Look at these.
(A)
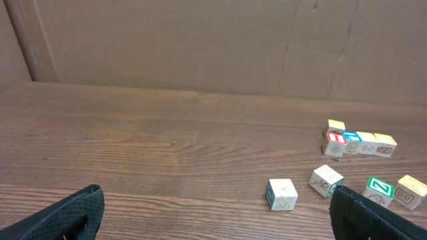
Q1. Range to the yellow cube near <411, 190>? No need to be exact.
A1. 291 mm

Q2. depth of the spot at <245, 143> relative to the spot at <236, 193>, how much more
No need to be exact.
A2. 105 mm

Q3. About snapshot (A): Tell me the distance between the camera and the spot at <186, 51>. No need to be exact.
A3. 572 mm

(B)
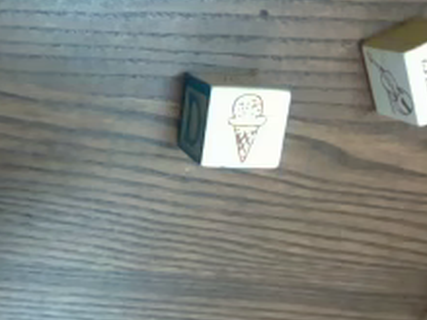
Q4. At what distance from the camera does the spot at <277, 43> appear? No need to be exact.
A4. 260 mm

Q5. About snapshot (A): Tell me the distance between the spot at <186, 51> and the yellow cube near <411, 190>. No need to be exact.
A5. 521 mm

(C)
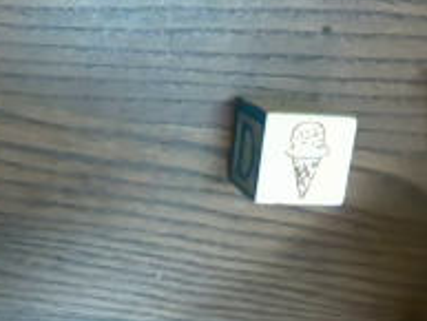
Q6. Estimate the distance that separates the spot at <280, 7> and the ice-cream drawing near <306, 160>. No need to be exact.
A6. 54 mm

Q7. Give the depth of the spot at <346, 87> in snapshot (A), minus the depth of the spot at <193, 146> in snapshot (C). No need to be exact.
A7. 352 mm

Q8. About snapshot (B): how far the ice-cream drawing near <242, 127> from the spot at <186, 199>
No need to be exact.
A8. 49 mm

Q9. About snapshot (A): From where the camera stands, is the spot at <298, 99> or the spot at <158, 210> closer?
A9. the spot at <158, 210>

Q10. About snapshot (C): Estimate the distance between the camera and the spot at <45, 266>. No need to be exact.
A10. 246 mm

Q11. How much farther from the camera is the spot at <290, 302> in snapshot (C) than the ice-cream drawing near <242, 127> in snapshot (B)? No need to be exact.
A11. 46 mm

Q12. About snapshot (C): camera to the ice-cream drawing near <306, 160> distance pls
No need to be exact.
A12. 231 mm

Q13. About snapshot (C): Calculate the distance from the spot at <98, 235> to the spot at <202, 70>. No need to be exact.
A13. 67 mm

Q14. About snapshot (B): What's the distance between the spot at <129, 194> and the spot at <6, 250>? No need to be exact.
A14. 55 mm

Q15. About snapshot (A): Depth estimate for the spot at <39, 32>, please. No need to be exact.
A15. 571 mm

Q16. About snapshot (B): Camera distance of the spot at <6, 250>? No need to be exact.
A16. 244 mm

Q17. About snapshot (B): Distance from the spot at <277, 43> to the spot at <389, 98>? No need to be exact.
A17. 49 mm

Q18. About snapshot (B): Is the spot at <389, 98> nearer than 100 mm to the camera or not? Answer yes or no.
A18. no

